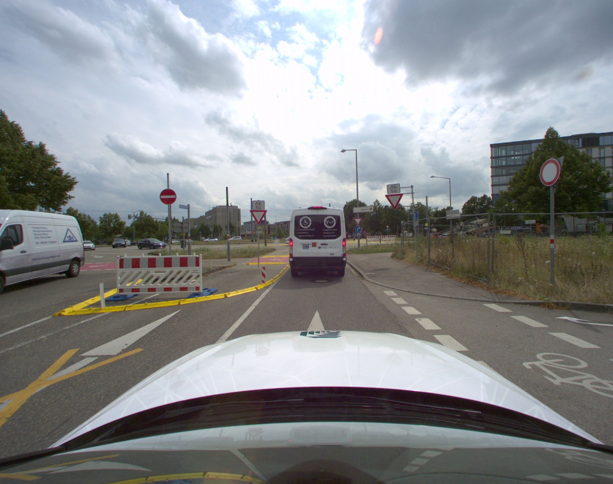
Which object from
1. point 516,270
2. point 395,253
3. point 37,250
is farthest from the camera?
point 395,253

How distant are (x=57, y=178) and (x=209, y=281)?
969 inches

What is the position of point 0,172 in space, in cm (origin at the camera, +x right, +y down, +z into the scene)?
(-2514, -571, 2140)

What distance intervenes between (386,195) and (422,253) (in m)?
3.17

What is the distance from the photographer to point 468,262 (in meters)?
7.61

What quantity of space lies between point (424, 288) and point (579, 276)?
3471mm

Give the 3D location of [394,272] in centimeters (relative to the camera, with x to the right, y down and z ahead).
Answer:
(324, 110, 888)

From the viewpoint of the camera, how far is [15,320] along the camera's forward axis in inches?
198

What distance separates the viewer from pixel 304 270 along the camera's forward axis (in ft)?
29.8

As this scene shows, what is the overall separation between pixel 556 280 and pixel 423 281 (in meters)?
2.98

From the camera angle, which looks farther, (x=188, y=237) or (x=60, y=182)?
(x=60, y=182)

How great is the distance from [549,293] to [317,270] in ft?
20.7

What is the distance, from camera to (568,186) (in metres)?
26.9

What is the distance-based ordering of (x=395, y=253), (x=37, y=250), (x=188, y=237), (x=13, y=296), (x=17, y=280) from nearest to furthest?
(x=13, y=296) → (x=17, y=280) → (x=37, y=250) → (x=395, y=253) → (x=188, y=237)

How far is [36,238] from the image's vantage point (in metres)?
8.76

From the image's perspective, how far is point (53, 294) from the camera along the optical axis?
24.1ft

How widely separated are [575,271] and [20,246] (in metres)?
15.2

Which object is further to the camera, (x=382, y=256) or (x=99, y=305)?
(x=382, y=256)

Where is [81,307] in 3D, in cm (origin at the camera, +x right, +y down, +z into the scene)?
(-500, 145, 576)

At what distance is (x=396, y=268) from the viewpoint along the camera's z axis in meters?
9.81

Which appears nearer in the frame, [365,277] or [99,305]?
[99,305]

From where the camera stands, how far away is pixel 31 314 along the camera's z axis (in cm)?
546

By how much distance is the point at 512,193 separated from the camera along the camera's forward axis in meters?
31.9
